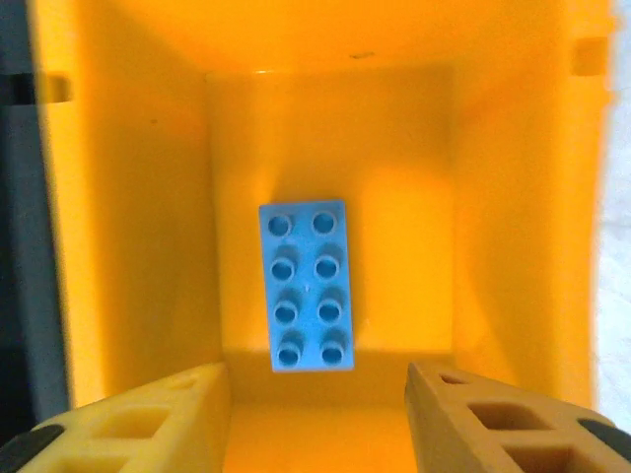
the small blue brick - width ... 30 mm.
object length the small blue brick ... 60 mm.
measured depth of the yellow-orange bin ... 146 mm.
